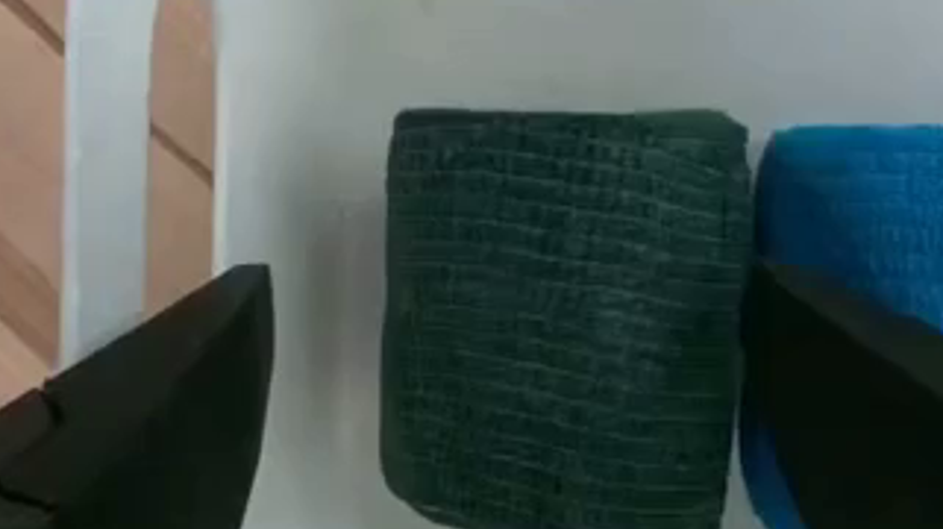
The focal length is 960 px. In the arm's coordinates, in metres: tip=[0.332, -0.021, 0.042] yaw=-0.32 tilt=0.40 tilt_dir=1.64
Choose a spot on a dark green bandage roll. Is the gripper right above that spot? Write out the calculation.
Dark green bandage roll: pixel (568, 216)
Where the gripper would land: (537, 320)
Offset right in the image ≈ 0.003 m
Offset up in the image ≈ 0.013 m
Image right, in the arm's axes = (cos(yaw), sin(yaw)) = (cos(-0.32), sin(-0.32)) = (0.949, -0.315)
Image up, in the arm's axes = (-sin(yaw), cos(yaw)) = (0.315, 0.949)
Move = offset right * image right + offset up * image up = 0.003 * (0.949, -0.315) + 0.013 * (0.315, 0.949) = (0.007, 0.011) m
Goal = tip + move = (0.332, -0.021) + (0.007, 0.011) = (0.339, -0.010) m
Distance to move = sqrt(0.007^2 + 0.011^2) = 0.013 m
Lined up (within 0.02 m)? 0.013 < 0.02, so yes
